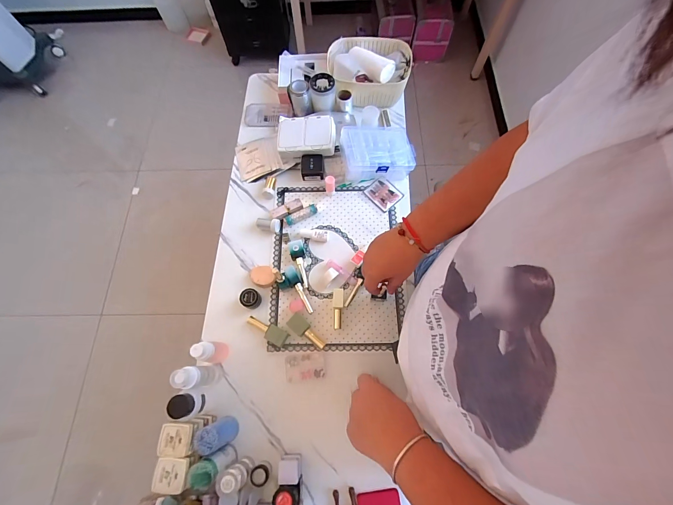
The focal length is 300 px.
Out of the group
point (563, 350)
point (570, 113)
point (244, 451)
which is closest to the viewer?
point (563, 350)

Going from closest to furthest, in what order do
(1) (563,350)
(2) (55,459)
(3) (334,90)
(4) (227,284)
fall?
(1) (563,350) → (4) (227,284) → (3) (334,90) → (2) (55,459)

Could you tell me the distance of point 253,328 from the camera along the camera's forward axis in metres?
0.623

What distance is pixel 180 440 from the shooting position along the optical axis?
0.471 meters

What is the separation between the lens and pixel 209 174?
5.664 ft

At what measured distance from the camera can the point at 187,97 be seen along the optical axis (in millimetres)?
1707

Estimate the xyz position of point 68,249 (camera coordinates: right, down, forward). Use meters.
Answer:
(-1.762, -0.017, 1.998)

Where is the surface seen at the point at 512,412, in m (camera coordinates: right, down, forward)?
(0.125, 0.113, 0.215)

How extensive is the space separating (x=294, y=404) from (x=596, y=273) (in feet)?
1.759

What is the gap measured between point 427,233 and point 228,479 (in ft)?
1.604

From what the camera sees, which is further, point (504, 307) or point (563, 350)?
point (504, 307)

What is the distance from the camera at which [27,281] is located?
197.1 cm

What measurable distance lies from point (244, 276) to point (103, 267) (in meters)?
1.937

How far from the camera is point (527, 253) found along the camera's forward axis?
0.726 ft

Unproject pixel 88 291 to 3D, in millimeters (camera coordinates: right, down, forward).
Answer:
(-1677, 260, 2050)

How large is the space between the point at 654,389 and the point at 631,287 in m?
0.053

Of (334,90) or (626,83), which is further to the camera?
(334,90)

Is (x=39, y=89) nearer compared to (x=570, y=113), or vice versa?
(x=570, y=113)

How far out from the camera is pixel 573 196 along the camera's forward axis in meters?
0.205

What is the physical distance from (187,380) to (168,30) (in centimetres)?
256.4

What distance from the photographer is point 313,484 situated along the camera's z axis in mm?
539

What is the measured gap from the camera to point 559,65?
5.051 feet

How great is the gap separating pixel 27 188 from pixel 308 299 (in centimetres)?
223.2
